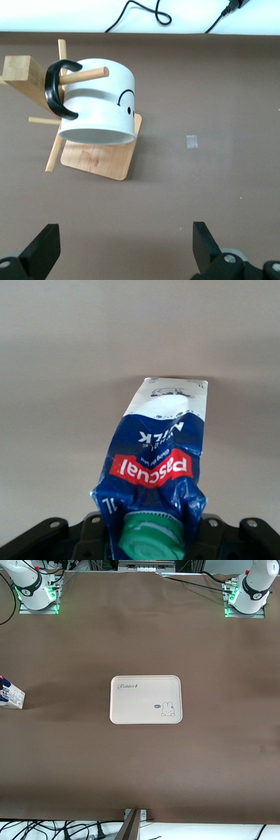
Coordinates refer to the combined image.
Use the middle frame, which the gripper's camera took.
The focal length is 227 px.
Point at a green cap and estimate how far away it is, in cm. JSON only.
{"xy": [151, 536], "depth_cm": 9.9}
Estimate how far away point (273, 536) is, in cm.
9.6
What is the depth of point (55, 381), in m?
0.323
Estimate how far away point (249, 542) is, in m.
0.098
